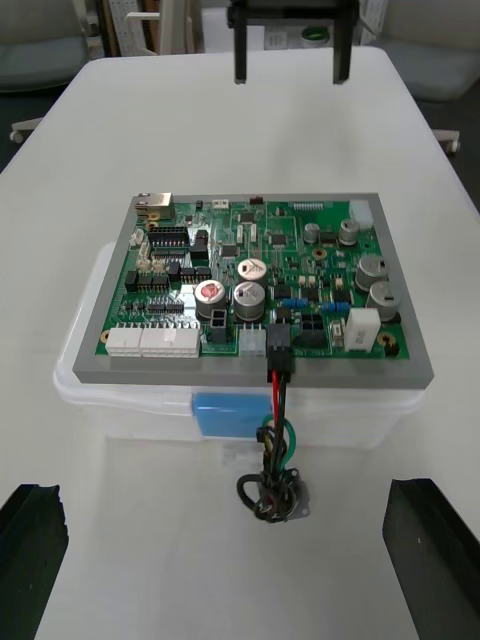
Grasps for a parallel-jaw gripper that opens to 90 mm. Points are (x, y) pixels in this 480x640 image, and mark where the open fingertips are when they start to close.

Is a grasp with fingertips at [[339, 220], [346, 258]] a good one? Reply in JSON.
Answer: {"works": true}

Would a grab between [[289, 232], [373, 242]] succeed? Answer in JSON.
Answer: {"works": true}

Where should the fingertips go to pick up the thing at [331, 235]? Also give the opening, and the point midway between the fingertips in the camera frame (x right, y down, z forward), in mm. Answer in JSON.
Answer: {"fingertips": [[289, 222], [376, 252]], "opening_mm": 63, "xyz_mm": [64, -55, 265]}

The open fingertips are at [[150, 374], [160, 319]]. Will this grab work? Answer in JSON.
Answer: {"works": true}

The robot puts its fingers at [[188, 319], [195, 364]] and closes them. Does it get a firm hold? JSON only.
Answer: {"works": false, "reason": "blocked"}

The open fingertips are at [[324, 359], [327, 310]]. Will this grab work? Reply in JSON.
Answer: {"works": true}

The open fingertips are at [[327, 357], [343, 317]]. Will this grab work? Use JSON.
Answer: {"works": true}

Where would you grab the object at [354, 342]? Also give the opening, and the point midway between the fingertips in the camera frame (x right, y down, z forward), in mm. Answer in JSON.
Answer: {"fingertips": [[333, 308], [334, 361]], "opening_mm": 35, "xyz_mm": [52, 8, 212]}

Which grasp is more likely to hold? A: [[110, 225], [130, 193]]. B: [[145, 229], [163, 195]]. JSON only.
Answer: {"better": "B", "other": "misses"}

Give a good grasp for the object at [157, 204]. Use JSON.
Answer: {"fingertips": [[119, 207], [192, 218]]}

